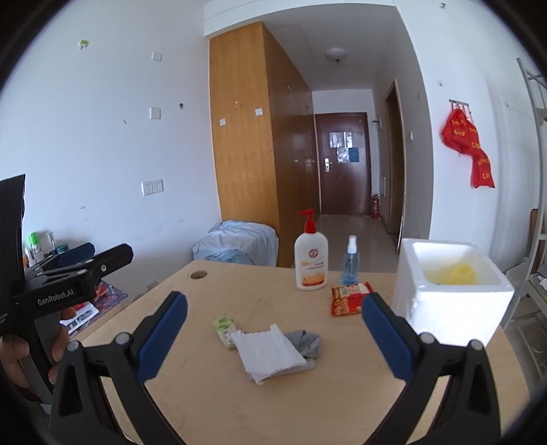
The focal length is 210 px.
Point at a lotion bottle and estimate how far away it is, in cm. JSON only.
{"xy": [312, 244], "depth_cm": 46.6}
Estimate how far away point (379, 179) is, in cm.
353.9
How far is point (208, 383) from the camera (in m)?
0.261
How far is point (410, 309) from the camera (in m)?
0.212
